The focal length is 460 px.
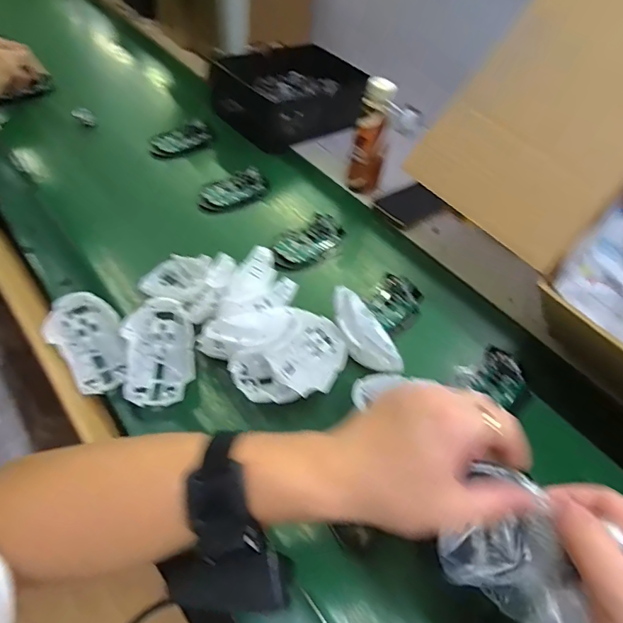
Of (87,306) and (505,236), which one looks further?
(87,306)

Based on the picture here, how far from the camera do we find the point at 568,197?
1.405 ft

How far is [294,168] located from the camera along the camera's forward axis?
33.26 inches

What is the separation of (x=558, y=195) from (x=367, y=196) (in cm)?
32.7

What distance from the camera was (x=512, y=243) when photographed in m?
0.447

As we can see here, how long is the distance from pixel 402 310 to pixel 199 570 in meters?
0.378

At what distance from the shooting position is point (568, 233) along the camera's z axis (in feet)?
1.417

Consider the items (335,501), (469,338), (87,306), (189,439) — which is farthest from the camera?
(469,338)

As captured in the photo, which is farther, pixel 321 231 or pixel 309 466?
pixel 321 231

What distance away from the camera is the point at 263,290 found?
0.505 metres

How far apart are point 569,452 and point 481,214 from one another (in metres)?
0.270

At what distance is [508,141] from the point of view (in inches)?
17.39

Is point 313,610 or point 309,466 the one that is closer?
point 309,466

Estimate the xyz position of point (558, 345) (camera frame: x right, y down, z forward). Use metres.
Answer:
(0.312, 0.043, 0.585)

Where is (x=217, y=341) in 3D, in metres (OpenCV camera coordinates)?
(-0.095, 0.031, 0.471)

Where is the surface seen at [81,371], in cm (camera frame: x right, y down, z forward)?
(-23.4, 6.1, 47.1)

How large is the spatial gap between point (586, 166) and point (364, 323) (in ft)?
0.821

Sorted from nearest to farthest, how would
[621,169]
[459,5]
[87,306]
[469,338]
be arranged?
[621,169], [87,306], [469,338], [459,5]

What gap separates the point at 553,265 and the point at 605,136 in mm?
120

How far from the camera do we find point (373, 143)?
2.215 ft

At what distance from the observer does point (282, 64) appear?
917 millimetres

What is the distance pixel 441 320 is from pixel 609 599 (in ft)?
1.761

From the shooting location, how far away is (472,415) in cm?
27.2
